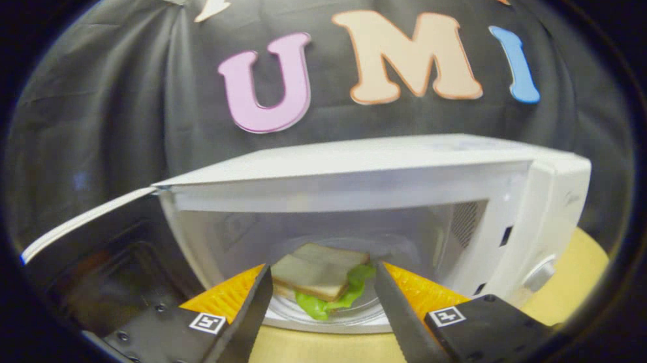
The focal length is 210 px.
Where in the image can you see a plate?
(361, 312)

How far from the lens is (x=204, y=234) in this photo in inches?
7.82

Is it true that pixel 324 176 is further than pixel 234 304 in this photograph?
Yes

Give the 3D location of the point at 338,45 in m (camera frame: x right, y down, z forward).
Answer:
(0.041, -0.391, 0.421)

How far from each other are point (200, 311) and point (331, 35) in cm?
61.5

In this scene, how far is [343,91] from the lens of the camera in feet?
1.512

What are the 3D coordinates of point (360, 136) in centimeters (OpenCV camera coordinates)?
(9.0, -12.3, 48.8)

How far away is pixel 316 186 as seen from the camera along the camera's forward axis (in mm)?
142

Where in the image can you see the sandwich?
(321,273)

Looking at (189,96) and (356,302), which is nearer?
(356,302)

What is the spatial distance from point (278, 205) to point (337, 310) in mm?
177

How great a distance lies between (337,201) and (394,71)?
1.468 ft

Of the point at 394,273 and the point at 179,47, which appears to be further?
the point at 179,47

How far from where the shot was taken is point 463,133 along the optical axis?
0.429 metres

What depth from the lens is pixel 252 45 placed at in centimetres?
45.6

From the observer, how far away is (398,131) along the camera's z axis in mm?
466

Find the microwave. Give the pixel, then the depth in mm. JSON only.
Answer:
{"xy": [371, 201], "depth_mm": 142}

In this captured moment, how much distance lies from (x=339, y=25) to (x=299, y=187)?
537 millimetres

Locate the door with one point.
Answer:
(89, 221)

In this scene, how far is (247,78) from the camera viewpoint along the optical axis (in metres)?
0.487

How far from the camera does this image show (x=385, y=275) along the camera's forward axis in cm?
12.5
